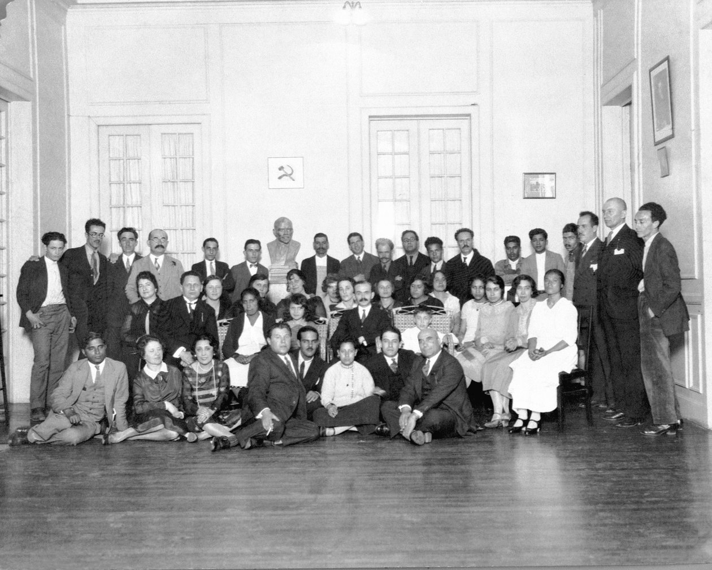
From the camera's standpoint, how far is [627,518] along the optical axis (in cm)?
316

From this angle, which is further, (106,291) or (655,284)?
(106,291)

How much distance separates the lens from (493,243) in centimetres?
778

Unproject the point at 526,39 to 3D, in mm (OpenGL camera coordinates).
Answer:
(1751, 2527, -7734)

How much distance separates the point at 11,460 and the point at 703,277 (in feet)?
15.1

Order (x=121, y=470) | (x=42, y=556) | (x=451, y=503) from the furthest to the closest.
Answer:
1. (x=121, y=470)
2. (x=451, y=503)
3. (x=42, y=556)

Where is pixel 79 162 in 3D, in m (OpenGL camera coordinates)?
(-2.87, 1.27, -7.82)

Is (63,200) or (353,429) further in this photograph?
(63,200)

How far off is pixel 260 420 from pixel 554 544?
2400 mm

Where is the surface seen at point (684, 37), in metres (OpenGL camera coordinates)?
(2.32, 1.76, -5.32)

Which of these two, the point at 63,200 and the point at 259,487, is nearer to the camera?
the point at 259,487

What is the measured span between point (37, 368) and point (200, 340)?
1.63 meters

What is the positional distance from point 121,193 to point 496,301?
4.22 meters

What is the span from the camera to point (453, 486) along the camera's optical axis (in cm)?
374

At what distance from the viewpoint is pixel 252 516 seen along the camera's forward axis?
3293 millimetres

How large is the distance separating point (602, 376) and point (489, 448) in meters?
2.03

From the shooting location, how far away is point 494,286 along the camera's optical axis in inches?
231

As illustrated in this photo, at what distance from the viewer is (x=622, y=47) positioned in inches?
265

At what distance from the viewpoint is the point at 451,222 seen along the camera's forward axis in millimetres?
7934

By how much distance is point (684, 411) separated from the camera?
5461 mm

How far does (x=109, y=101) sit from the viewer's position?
780cm

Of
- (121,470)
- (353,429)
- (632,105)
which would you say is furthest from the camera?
(632,105)

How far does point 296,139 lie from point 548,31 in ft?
9.24
